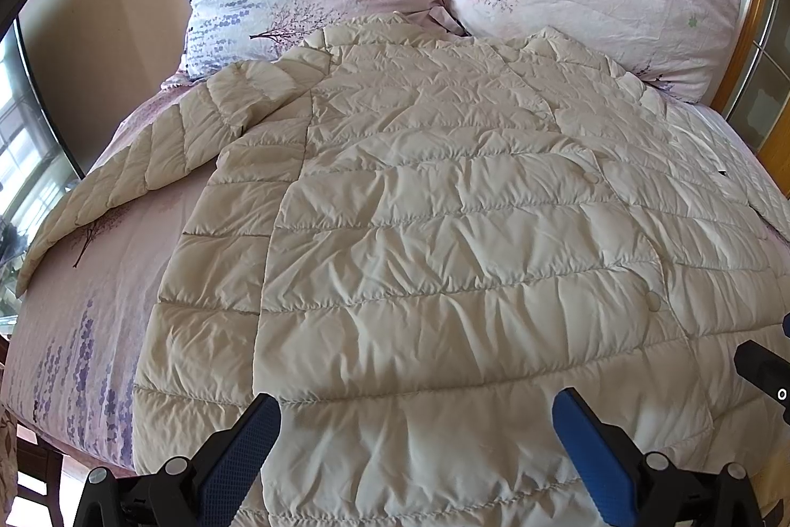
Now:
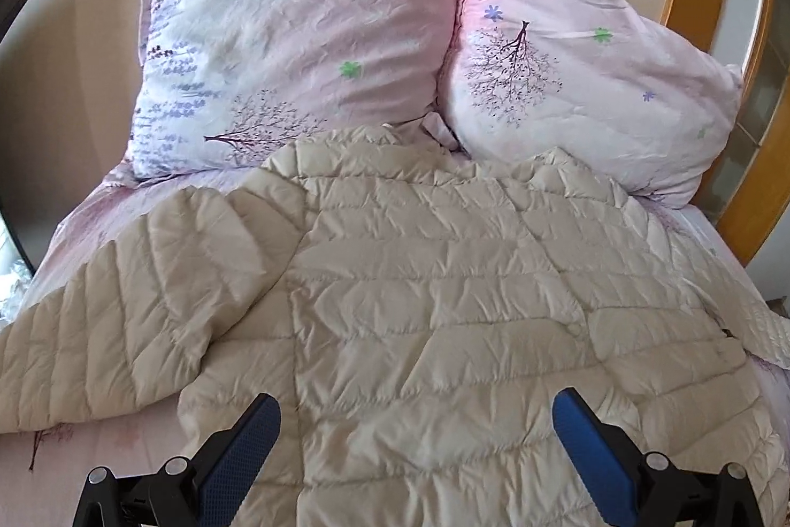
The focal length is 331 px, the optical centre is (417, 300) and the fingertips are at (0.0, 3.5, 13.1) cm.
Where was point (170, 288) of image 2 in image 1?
[224, 103]
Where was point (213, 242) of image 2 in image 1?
[258, 82]
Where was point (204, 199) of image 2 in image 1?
[251, 64]
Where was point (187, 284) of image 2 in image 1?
[237, 100]
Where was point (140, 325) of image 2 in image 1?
[198, 127]
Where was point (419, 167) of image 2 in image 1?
[422, 37]
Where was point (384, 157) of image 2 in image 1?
[392, 30]
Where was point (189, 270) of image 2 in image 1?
[239, 95]
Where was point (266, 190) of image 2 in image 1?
[300, 57]
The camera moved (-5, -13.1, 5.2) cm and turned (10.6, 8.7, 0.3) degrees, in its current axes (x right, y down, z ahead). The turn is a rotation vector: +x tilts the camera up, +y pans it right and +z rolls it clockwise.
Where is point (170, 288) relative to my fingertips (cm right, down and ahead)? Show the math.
In image 1: (224, 103)
Lens distortion: too large to triangulate
Estimated depth ≈ 17.8 cm
Right of the camera ≈ -16.7 cm
Down from the camera ≈ -0.8 cm
From the fingertips = (right, down, depth) − fingertips = (-16.7, -0.8, 17.8) − (0.0, 3.5, 13.1) = (-16.7, -4.3, 4.7) cm
Would closing now pinch that exact spot? no
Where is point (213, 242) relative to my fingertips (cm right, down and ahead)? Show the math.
In image 1: (258, 82)
Lens distortion: too large to triangulate
Estimated depth ≈ 21.4 cm
Right of the camera ≈ -15.5 cm
Down from the camera ≈ -4.4 cm
From the fingertips = (right, down, depth) − fingertips = (-15.5, -4.4, 21.4) − (0.0, 3.5, 13.1) = (-15.5, -7.9, 8.3) cm
Would closing now pinch that exact spot? no
